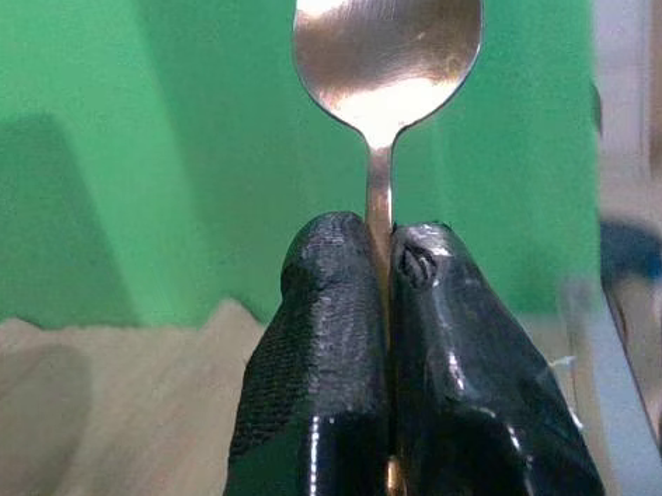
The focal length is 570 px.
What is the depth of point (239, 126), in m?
0.341
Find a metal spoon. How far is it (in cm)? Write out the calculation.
Position in the image: (386, 3)
Opposite edges: (294, 50), (440, 107)
Span in pixels = sqrt((440 - 294)**2 + (107 - 50)**2) = 157 px
Real span ~ 3.3 cm
Depth = focal length * real span / span in pixels = 570 * 3.3 / 157 = 12.0 cm
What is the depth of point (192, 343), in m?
0.402
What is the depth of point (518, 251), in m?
0.328
